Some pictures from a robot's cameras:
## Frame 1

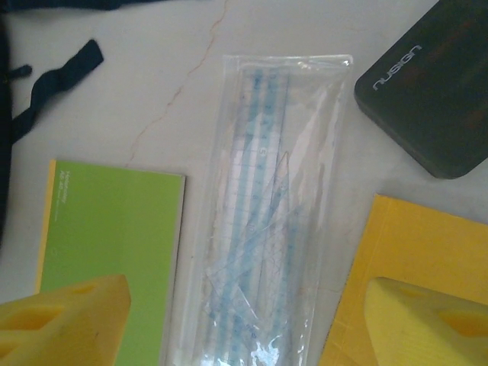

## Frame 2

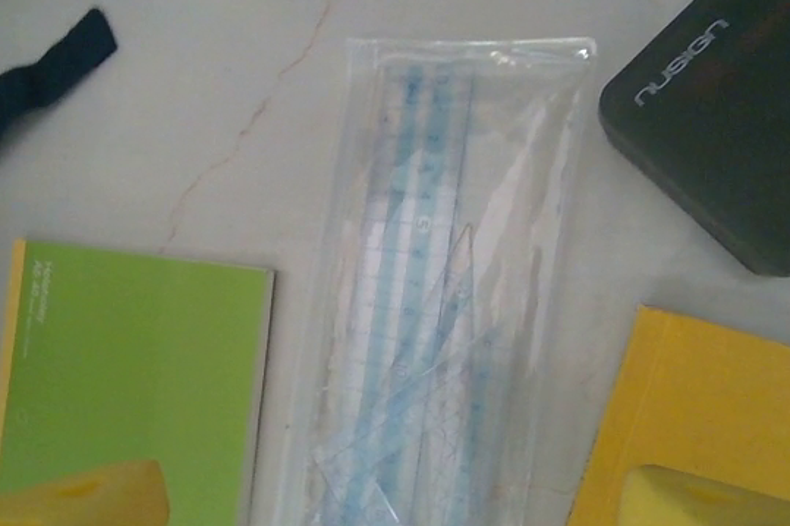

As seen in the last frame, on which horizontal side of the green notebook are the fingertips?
Right
